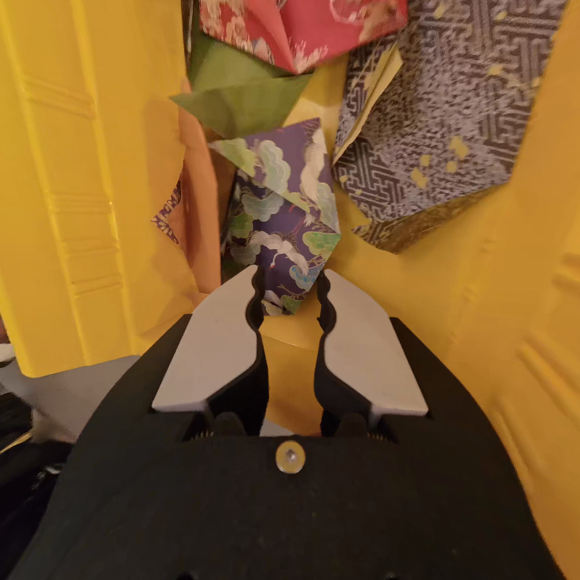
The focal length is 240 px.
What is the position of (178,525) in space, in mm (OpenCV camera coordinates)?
(-19, 39, 41)

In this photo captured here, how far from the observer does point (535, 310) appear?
0.222ft

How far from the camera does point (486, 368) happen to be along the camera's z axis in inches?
3.35

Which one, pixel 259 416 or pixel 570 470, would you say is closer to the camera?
pixel 570 470

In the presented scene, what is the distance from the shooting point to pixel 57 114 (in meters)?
0.111

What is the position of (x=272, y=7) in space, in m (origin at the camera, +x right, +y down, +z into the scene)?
(-0.007, -0.113, 0.097)

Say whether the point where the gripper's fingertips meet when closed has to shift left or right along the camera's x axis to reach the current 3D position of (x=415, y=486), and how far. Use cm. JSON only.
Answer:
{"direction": "right", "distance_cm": 2.3}

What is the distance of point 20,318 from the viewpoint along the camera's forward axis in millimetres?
117

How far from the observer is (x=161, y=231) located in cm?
16.1

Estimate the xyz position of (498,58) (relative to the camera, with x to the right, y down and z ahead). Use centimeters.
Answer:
(7.6, -8.4, 8.9)

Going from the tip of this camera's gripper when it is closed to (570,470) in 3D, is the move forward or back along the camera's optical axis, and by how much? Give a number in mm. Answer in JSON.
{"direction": "back", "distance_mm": 93}

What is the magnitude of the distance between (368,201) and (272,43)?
3.10 inches

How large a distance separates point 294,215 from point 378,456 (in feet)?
0.348

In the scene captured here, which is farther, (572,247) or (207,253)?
(207,253)

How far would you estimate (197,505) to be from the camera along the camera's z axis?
4.3 centimetres

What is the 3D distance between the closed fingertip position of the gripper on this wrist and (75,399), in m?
0.470

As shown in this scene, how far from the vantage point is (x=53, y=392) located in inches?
17.07

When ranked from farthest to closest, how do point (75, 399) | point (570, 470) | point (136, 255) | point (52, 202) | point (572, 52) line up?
point (75, 399)
point (136, 255)
point (52, 202)
point (572, 52)
point (570, 470)

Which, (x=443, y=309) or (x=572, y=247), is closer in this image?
(x=572, y=247)

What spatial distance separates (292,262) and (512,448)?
0.107 metres

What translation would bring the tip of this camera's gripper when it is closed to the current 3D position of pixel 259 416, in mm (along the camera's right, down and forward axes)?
(-20, 91, 12)

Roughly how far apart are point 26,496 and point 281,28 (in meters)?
0.617

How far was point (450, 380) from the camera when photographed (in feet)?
0.227

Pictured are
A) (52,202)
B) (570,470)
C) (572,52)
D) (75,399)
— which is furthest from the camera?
(75,399)

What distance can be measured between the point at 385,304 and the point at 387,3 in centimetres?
11.8

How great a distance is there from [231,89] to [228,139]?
0.069 ft

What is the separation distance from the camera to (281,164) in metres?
0.113
